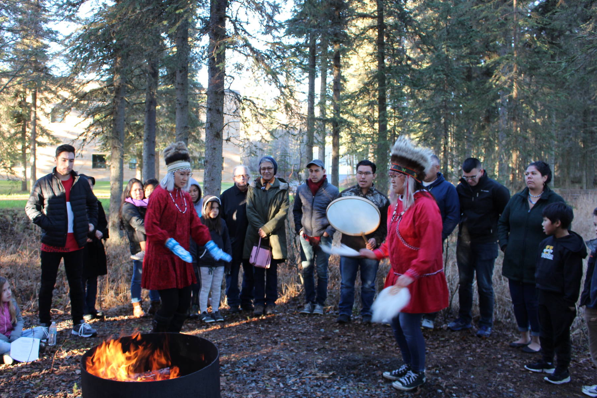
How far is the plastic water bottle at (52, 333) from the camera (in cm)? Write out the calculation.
Edges: (53, 321), (51, 346)
Actual size ≈ 28.4 cm
Apparent size = sqrt((53 - 51)^2 + (346 - 321)^2) = 25 px
Focal length ≈ 440 px
Depth = focal length * actual size / apparent size = 440 * 28.4 / 25 = 499.8 cm
